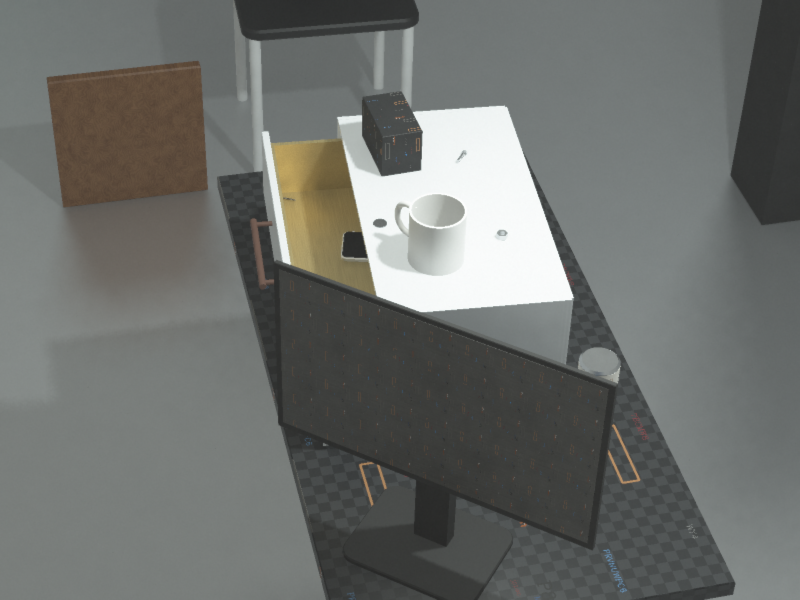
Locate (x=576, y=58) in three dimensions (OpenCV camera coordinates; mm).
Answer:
(505, -690, 5021)

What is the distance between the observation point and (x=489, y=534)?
104.10 inches

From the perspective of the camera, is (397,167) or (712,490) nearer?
(397,167)

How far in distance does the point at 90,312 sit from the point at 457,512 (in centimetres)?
169.9

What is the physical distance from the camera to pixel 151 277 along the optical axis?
4.240 m

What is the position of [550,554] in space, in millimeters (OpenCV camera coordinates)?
(225, 381, 2630)

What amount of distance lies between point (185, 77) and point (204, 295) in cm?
53.9

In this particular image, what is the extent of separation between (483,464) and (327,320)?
0.298 meters

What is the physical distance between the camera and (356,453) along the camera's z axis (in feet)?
8.467

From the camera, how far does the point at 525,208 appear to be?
2.807 m

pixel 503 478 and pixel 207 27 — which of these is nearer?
pixel 503 478

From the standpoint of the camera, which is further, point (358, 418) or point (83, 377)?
point (83, 377)

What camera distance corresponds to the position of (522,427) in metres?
2.378

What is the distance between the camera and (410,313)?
7.722ft

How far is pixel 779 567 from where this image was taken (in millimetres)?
3589

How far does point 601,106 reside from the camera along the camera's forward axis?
4840mm

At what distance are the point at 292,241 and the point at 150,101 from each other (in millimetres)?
1466
